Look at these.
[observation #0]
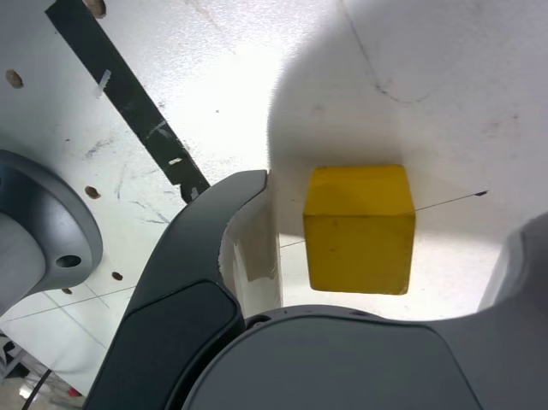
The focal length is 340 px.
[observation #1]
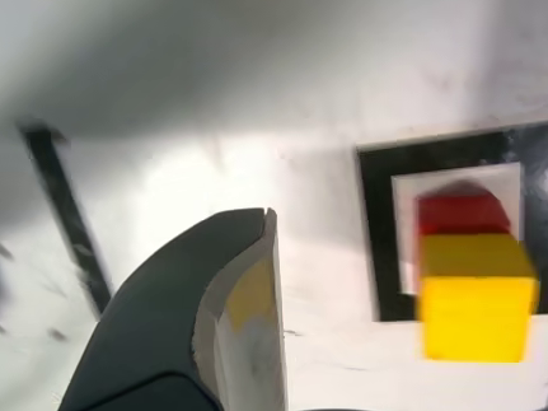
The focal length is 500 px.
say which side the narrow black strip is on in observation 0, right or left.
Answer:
Left
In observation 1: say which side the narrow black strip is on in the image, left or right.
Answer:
Left
